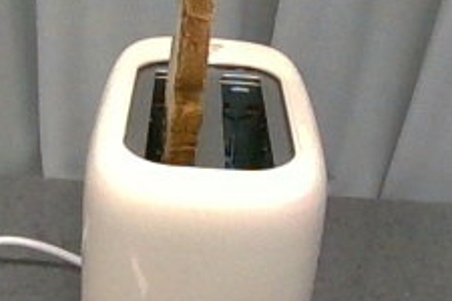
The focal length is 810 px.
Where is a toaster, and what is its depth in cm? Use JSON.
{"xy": [199, 253], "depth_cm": 41.0}
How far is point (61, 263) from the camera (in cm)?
61.8
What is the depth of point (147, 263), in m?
0.416
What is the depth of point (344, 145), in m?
0.714
